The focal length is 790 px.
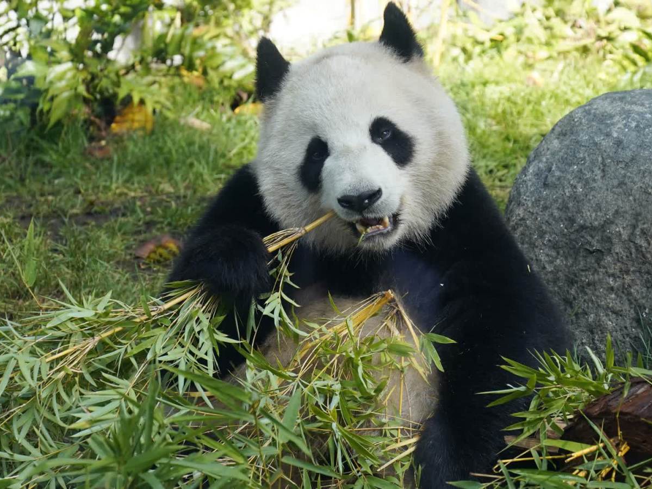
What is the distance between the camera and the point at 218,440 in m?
3.04

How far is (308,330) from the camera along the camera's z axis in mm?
3476

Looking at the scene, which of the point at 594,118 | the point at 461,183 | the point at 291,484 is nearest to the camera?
the point at 291,484

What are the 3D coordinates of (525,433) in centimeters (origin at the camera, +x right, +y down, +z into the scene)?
(68, 65, 273)

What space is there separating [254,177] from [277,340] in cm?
79

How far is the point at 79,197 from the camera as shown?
19.5 ft

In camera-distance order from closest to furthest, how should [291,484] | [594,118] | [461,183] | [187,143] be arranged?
[291,484]
[461,183]
[594,118]
[187,143]

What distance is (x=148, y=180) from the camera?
6287 millimetres

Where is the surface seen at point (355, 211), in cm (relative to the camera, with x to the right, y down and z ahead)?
(11, -13, 308)

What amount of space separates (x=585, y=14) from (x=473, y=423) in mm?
6682

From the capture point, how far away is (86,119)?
6.97 m

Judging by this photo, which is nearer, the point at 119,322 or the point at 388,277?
the point at 119,322

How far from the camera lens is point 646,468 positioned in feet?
7.90

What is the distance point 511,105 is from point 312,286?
13.2ft

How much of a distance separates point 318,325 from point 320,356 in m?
0.13

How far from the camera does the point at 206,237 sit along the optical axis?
11.1ft

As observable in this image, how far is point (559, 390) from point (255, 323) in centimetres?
129

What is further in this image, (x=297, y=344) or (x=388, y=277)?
(x=388, y=277)

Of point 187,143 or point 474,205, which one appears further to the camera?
point 187,143

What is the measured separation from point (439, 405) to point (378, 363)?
1.00 feet

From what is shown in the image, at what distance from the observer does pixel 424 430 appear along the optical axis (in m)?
3.15

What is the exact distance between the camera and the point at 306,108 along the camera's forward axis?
345 centimetres

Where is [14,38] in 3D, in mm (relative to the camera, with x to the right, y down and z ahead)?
(-2680, -1771, 6748)
